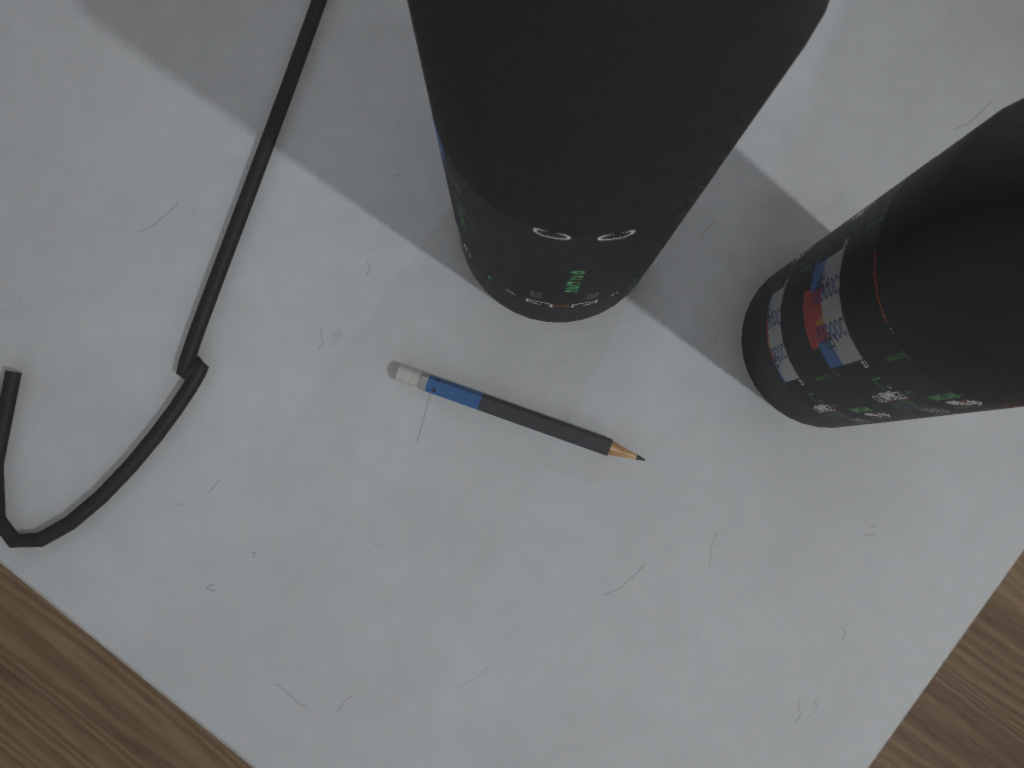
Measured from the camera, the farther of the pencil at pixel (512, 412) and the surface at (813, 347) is the pencil at pixel (512, 412).
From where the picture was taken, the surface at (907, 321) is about 9.7 inches away.
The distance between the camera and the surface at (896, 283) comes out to 9.7 inches.
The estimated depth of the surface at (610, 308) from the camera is 16.1 inches.
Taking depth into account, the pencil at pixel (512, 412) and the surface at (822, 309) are 5.7 inches apart.
